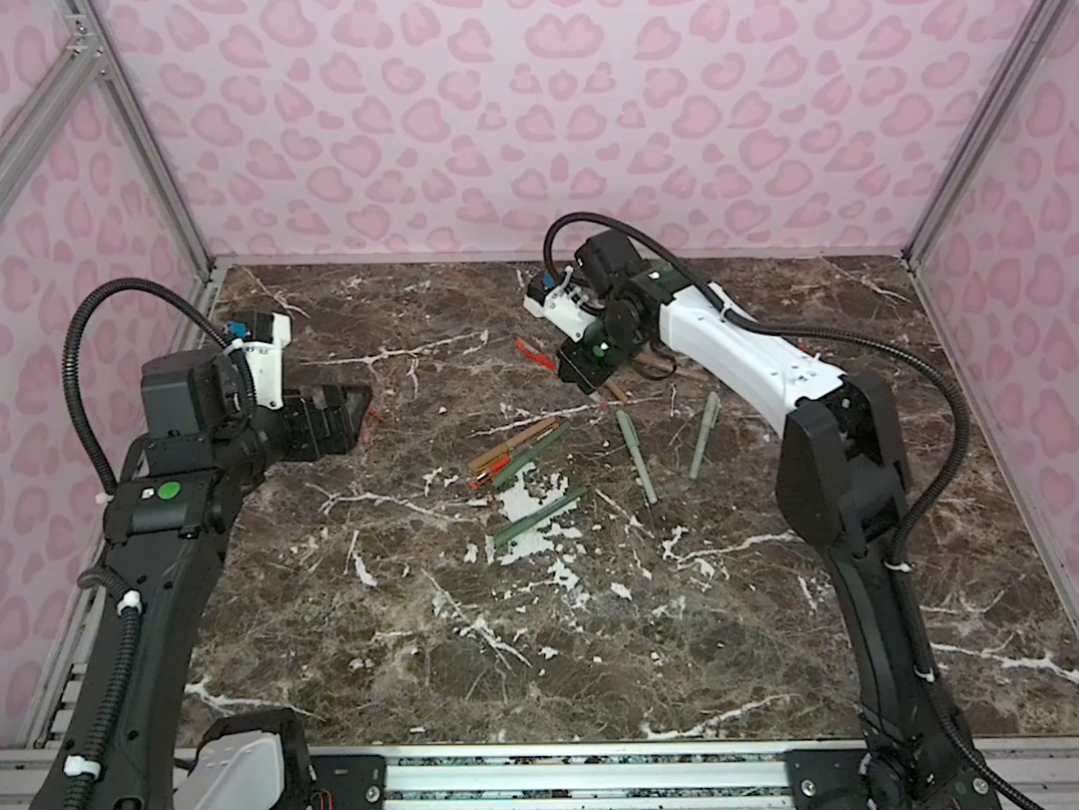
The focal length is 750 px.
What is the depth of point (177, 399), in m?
0.579
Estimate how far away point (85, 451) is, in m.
0.565
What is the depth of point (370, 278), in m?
1.212
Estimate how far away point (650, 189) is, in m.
1.175
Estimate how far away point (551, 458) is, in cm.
99.7
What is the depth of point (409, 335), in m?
1.138
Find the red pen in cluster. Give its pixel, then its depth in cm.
(481, 479), 97.0 cm
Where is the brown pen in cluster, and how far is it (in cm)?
(550, 424), 102.6 cm
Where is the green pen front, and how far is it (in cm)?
(578, 493), 96.0 cm
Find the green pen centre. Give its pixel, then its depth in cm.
(626, 422), 102.2 cm
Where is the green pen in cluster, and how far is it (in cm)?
(530, 453), 99.5 cm
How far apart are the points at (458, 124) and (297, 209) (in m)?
0.313
